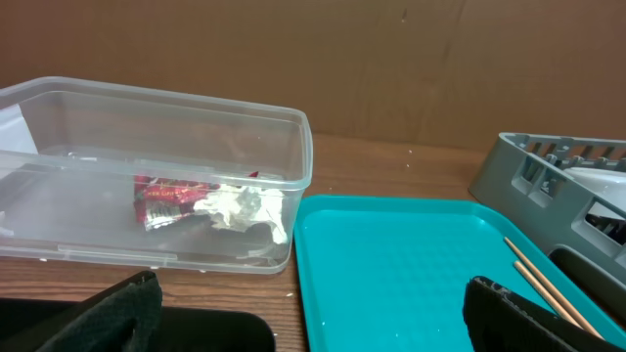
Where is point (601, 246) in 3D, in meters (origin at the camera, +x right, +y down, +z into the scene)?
(0.319, 0.078, 0.350)

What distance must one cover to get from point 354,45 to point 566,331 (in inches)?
21.59

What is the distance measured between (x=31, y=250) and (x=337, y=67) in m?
0.483

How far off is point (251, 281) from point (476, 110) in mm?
566

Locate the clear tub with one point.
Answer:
(292, 147)

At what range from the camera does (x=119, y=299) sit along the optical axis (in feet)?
0.248

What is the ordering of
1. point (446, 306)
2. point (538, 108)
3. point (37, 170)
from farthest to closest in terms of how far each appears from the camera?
point (538, 108), point (446, 306), point (37, 170)

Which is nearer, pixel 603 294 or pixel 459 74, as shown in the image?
pixel 603 294

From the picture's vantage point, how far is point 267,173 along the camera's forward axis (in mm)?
447

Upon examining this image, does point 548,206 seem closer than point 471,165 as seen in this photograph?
Yes

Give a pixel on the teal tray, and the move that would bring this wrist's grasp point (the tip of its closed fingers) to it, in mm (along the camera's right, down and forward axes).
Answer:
[392, 274], offset (83, 68, 238)

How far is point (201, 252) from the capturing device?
0.974 ft

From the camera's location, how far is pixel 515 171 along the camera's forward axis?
1.490 feet

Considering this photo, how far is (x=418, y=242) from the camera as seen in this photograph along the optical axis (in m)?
0.385

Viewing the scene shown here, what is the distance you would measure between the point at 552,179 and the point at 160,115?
0.506 meters

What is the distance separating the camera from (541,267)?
0.371 metres

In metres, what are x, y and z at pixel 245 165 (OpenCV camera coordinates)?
(-0.095, -0.016, 0.441)

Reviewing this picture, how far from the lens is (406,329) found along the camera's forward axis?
278mm

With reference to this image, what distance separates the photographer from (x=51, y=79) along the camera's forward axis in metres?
0.362
